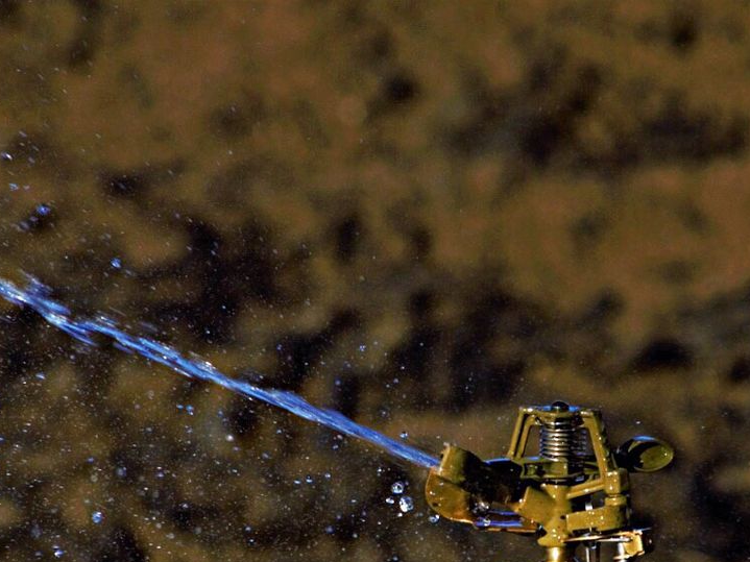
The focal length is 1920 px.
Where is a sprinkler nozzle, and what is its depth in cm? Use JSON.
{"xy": [552, 495], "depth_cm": 80.9}
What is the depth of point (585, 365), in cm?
90.2
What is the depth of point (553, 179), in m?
0.891
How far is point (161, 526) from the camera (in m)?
0.921
